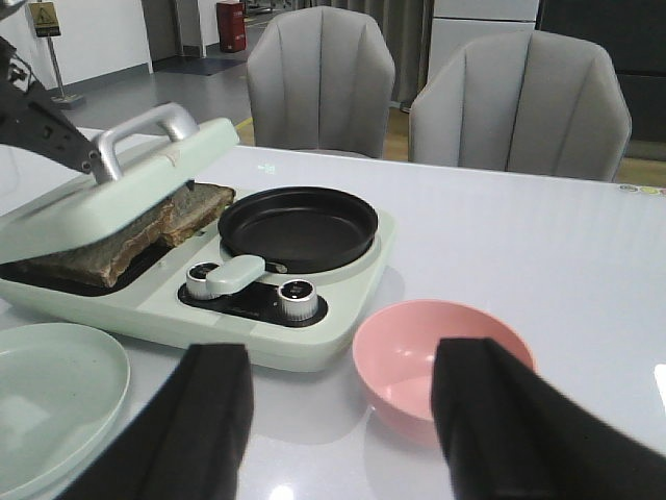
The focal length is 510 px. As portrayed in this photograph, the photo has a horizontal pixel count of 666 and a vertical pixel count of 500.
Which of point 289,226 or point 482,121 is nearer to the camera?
point 289,226

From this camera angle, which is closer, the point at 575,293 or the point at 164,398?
the point at 164,398

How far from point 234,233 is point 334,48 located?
4.445 ft

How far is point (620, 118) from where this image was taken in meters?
1.077

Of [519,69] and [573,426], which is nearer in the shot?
[573,426]

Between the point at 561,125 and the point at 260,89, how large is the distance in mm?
940

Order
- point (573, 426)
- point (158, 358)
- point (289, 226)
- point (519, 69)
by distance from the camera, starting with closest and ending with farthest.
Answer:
point (573, 426) → point (158, 358) → point (289, 226) → point (519, 69)

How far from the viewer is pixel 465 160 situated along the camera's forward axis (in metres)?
1.301

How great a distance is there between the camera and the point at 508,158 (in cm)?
128.9

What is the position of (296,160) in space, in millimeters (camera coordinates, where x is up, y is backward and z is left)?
(135, -899, 60)

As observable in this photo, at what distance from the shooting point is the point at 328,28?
1.731 meters

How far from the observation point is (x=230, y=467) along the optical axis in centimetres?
8.3

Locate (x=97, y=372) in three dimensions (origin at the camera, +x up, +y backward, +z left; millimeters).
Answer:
(-113, -436, 196)

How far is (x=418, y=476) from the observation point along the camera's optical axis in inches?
14.11

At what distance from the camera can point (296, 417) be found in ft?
1.320

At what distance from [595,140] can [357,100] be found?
32.29 inches

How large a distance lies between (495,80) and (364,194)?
2.180 feet

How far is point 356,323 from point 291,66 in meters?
1.479

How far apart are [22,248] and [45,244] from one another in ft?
0.116

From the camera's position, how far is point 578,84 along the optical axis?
3.820 ft

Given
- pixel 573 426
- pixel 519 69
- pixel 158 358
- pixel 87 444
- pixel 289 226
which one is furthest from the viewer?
pixel 519 69

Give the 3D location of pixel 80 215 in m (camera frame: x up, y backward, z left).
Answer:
(0.015, -0.341, 0.165)

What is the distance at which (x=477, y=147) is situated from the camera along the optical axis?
1.289 m
